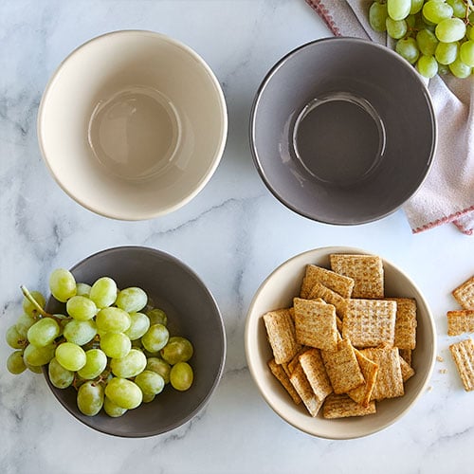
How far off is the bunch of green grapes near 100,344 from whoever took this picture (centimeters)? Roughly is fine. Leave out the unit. 96
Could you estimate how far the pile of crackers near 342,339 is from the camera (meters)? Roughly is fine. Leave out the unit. 1.02
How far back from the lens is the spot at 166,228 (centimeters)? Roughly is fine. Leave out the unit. 105
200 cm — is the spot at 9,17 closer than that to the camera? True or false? True
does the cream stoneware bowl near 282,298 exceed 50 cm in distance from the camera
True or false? True
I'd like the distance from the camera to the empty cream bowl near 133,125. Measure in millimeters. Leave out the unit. 1055
